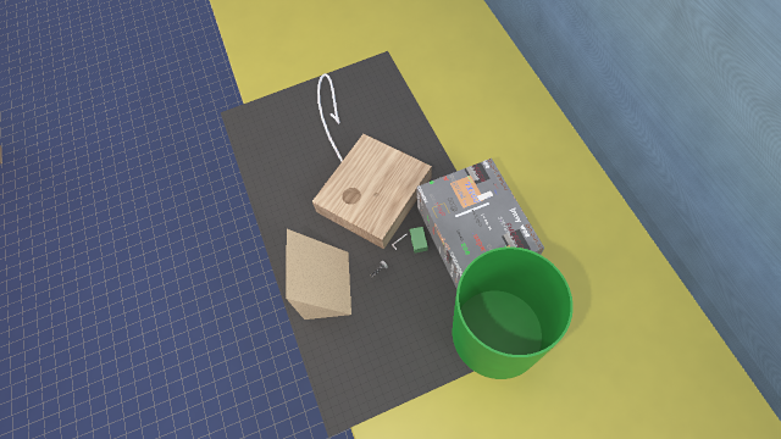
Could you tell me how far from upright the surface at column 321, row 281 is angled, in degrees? 34°
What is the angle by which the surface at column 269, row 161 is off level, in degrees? 0°
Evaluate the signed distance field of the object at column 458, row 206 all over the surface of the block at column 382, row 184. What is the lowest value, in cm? 0.9 centimetres
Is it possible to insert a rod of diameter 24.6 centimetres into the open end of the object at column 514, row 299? no
